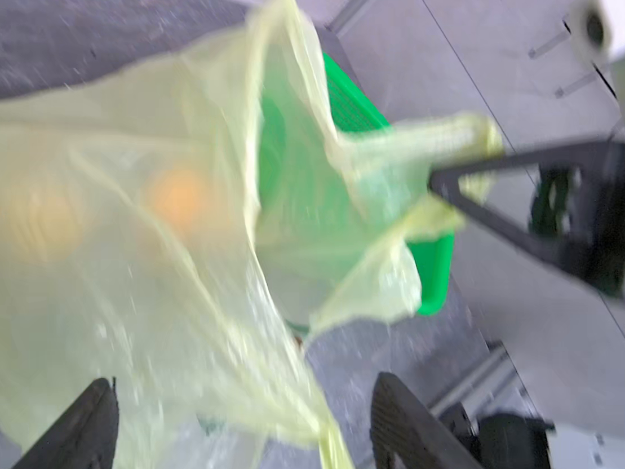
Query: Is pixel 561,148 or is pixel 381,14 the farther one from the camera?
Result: Pixel 381,14 is further away.
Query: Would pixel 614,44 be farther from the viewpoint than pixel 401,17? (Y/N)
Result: N
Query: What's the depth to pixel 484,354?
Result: Depth: 74.2 cm.
